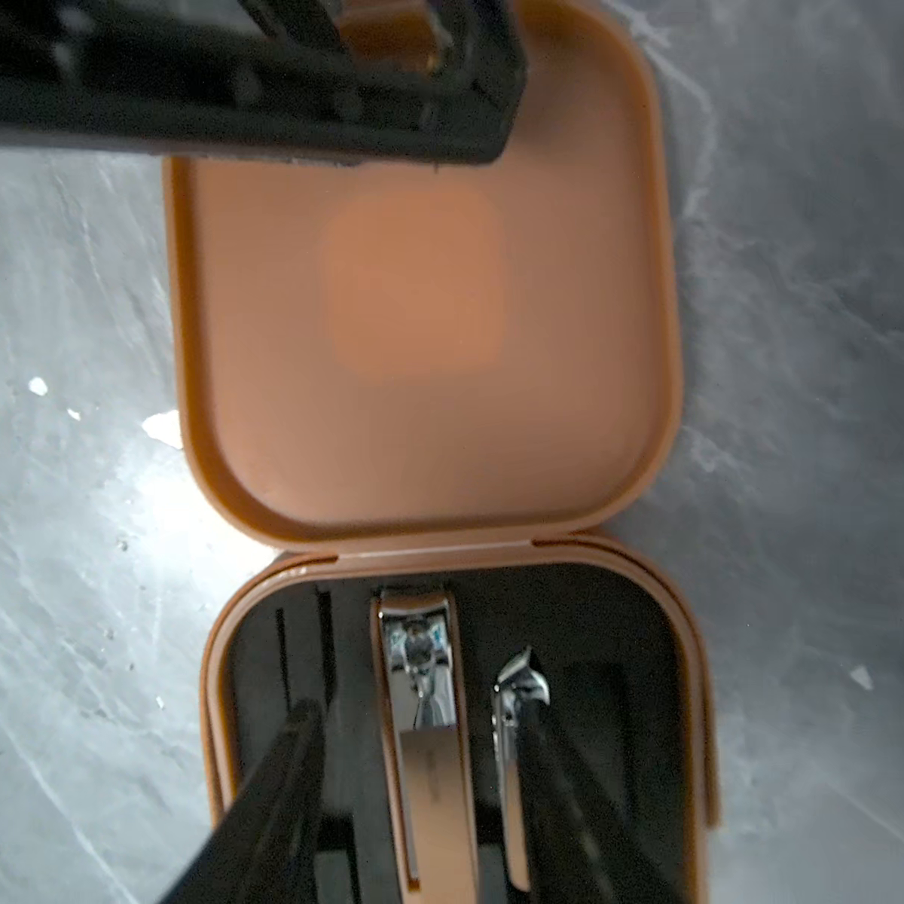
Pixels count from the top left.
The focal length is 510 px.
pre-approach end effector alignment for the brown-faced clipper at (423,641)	0.5 cm to the right, 0.5 cm up
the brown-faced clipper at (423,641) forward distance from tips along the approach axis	1.6 cm
